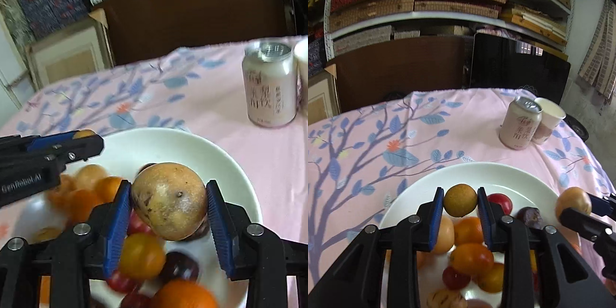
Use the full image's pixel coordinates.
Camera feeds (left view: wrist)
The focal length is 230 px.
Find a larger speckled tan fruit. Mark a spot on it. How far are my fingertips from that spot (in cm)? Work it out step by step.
Where the fingertips would meet: pixel (171, 191), depth ≈ 12.9 cm
Larger speckled tan fruit: pixel (168, 201), depth ≈ 10.5 cm
Ahead = object depth - fingertip depth = 10.5 - 12.9 = -2.4 cm
Right of the fingertips ≈ -0.2 cm
Down from the fingertips ≈ -0.2 cm
Total distance = sqrt(ahead^2 + right^2 + down^2) = sqrt((-2.4)^2 + (-0.2)^2 + (-0.2)^2) = 2.4 cm
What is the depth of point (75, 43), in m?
1.100
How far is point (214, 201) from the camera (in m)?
0.102
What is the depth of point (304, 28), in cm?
73.1
